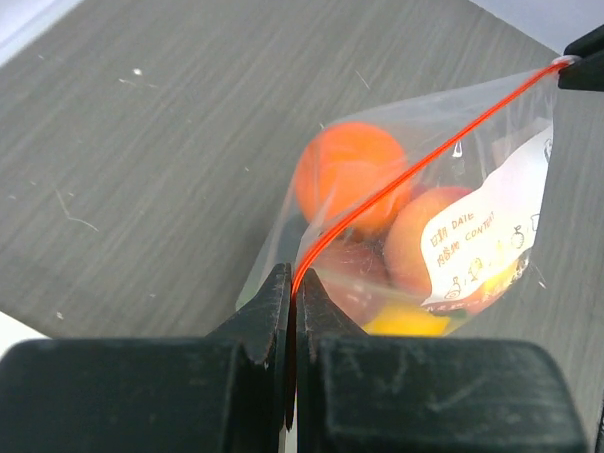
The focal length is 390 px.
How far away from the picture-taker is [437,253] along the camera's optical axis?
192mm

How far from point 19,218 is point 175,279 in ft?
0.491

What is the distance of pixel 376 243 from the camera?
0.199 meters

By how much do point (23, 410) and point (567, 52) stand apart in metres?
0.277

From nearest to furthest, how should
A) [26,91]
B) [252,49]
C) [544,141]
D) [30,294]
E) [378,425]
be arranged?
[378,425]
[544,141]
[30,294]
[26,91]
[252,49]

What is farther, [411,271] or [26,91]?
[26,91]

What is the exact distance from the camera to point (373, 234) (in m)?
0.200

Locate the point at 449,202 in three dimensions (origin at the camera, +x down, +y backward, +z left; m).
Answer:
(-0.012, -0.195, -0.073)

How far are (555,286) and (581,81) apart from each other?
29.8 cm

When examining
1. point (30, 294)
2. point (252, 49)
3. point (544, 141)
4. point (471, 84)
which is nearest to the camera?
point (544, 141)

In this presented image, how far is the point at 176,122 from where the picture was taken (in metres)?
0.409

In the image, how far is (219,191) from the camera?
392 mm

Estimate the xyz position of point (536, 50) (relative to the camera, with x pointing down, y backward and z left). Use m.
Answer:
(-0.254, -0.566, -0.339)

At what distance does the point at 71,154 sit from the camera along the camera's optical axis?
0.374m

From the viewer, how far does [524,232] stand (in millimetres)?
212

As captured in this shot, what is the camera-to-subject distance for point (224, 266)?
0.368m

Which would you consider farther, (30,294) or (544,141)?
(30,294)

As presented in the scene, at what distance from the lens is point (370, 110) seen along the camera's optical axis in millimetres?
435

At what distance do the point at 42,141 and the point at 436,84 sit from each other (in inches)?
17.86

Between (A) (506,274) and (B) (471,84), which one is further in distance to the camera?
(B) (471,84)

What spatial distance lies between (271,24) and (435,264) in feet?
1.331

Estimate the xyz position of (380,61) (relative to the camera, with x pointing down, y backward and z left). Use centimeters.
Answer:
(-20.8, -49.6, -9.9)

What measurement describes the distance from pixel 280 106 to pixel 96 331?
29.3cm
